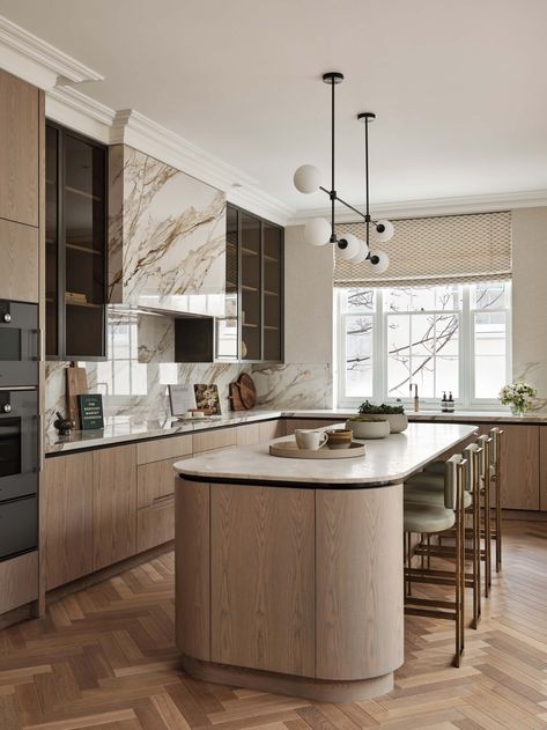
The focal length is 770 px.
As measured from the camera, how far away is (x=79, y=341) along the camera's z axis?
15.4 feet

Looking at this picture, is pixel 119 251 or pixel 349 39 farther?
pixel 119 251

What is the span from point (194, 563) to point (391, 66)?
8.70 feet

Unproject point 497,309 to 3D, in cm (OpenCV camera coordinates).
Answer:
(207, -51, 706)

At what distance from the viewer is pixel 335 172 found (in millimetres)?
5988

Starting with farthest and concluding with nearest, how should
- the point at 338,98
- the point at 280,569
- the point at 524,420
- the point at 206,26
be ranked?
the point at 524,420, the point at 338,98, the point at 206,26, the point at 280,569

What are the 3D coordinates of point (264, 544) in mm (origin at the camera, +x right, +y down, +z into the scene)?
(-36, 690, 2945)

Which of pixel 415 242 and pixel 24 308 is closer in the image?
pixel 24 308

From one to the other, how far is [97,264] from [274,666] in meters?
2.77

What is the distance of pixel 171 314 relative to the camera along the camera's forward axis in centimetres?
568

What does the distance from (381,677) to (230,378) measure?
4496mm

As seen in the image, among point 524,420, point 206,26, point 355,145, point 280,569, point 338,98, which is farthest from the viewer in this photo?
point 524,420

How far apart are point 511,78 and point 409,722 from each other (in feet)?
10.6

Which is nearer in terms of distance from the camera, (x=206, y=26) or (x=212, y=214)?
(x=206, y=26)

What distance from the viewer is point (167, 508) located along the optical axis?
507 cm

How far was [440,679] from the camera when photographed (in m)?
3.09

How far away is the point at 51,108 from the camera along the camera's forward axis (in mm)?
4285

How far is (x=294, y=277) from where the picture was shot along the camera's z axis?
7.58m

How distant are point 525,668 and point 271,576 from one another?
119 centimetres

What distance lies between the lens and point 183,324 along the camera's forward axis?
6215 mm

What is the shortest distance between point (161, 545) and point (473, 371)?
137 inches

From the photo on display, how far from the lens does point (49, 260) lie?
434 centimetres

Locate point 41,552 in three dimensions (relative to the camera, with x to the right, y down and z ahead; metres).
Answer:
(-1.16, 0.93, 3.81)
